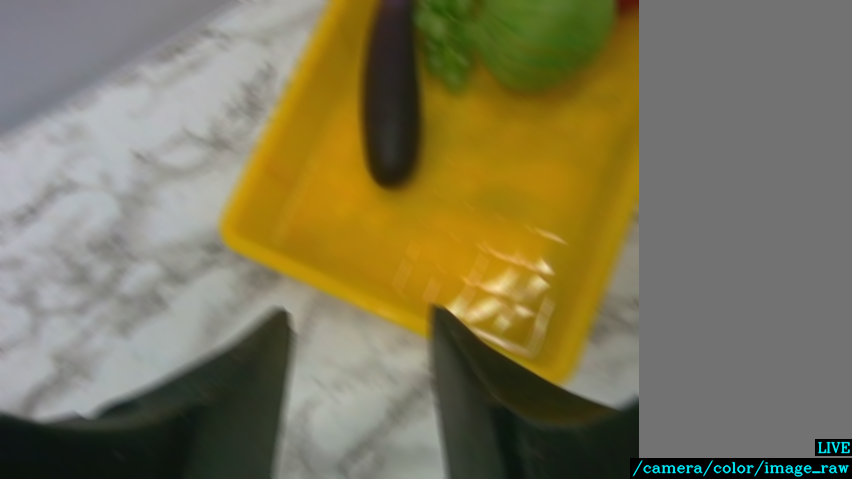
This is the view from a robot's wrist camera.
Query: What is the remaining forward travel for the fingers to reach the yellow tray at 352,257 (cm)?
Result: 15.3 cm.
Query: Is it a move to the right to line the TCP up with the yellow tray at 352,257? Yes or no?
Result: No.
